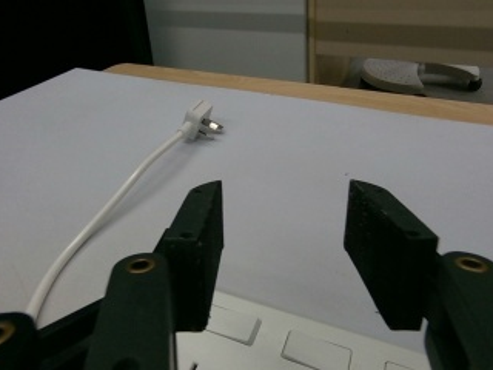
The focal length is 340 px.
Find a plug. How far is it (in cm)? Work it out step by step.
Location: (199, 127)
Edges: (191, 106), (207, 138)
Apparent size = sqrt((207 - 191)**2 + (138 - 106)**2) = 36 px
True size ~ 3.8 cm
Distance from the camera = focal length * true size / apparent size = 340 * 3.8 / 36 = 35.9 cm
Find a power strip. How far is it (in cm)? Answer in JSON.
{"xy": [256, 338], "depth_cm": 15.8}
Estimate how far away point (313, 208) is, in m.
0.259
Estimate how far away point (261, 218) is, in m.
0.256
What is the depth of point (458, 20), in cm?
113.2
